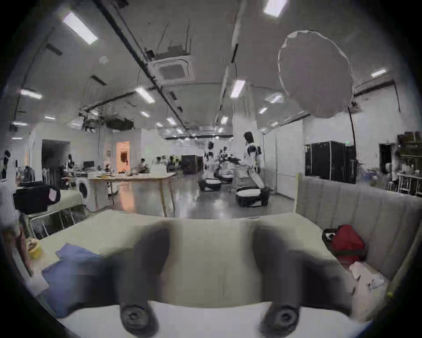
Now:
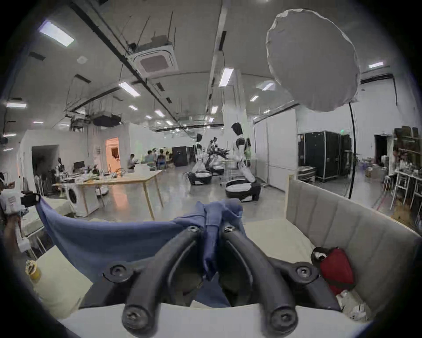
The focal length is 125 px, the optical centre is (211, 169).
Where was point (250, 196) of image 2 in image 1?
[260, 201]
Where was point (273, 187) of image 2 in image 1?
[281, 194]
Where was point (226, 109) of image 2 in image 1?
[236, 119]
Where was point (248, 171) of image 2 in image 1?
[258, 178]
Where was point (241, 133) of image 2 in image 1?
[252, 141]
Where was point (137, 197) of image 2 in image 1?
[146, 199]
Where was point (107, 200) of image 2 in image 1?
[117, 199]
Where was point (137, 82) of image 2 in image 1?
[152, 89]
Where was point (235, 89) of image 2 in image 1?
[246, 100]
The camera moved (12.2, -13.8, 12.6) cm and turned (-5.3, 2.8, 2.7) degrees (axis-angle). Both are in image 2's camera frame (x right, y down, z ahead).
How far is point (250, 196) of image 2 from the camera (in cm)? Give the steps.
Match in image 1: (260, 201)
Lens distortion: too large to triangulate
Depth: about 230.5 cm
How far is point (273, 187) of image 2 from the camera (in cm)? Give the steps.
Match in image 1: (281, 194)
Lens distortion: too large to triangulate
Depth: about 295.6 cm
